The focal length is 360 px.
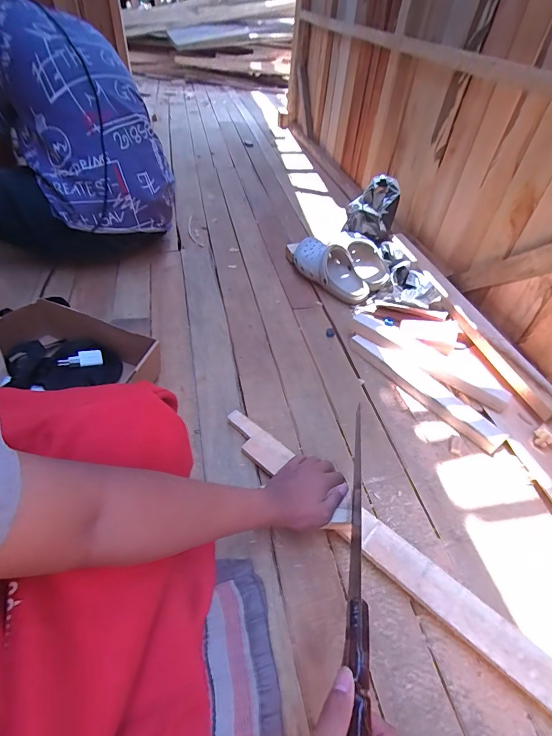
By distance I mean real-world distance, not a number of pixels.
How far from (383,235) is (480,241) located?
293 millimetres

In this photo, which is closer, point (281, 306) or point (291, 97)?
point (281, 306)

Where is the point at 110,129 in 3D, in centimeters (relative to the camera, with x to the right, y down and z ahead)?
(-40.4, -58.2, 88.8)

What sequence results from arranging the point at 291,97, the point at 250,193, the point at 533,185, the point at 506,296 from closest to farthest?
1. the point at 533,185
2. the point at 506,296
3. the point at 250,193
4. the point at 291,97

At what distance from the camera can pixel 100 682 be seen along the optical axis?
324 millimetres

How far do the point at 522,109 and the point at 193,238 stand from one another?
0.91 meters

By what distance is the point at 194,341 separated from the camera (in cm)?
85.9

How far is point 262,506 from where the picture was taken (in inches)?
18.28

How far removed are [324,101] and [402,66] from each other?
764 millimetres

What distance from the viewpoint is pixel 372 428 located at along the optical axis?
2.327 feet

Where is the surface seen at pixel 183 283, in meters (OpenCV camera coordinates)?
(-0.264, -0.240, 1.033)

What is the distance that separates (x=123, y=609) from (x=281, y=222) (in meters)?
1.26

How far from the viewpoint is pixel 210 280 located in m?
1.04

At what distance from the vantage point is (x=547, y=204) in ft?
2.50

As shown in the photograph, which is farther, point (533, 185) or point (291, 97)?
point (291, 97)

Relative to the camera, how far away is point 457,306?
926 millimetres

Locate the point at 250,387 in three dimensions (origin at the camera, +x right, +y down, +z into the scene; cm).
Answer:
(-5.4, 4.2, 77.5)

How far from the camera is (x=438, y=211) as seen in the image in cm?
110.1

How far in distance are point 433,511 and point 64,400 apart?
0.58 metres

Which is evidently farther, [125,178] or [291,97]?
[291,97]

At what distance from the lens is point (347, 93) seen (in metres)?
1.55

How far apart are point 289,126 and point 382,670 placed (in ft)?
7.67

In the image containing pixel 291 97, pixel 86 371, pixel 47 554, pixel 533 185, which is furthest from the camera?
pixel 291 97
